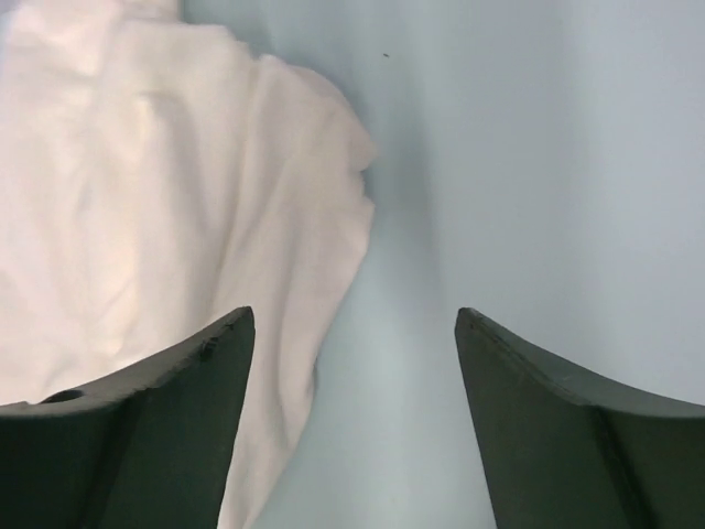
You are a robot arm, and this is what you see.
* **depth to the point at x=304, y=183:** 23.4 cm
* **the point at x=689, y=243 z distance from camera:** 21.8 cm
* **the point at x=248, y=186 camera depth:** 23.5 cm
